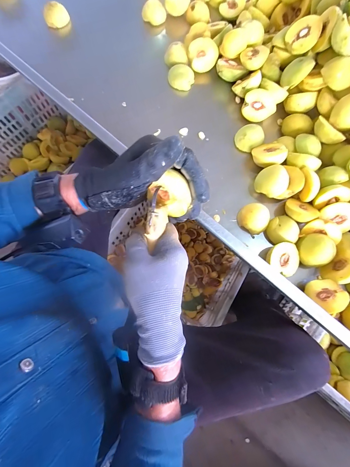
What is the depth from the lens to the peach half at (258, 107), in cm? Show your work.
Opposite edges: (241, 108), (276, 108)
Real size parallel to the image plane ~ 8.1 cm
Size in the image = 276 - 241 = 35 px
Focal length ~ 220 px
Depth = focal length * real size / size in the image = 220 * 8.1 / 35 = 50.9 cm
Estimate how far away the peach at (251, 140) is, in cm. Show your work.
Opposite edges: (234, 138), (264, 138)
Real size parallel to the image plane ~ 6.7 cm
Size in the image = 264 - 234 = 30 px
Depth = focal length * real size / size in the image = 220 * 6.7 / 30 = 49.1 cm
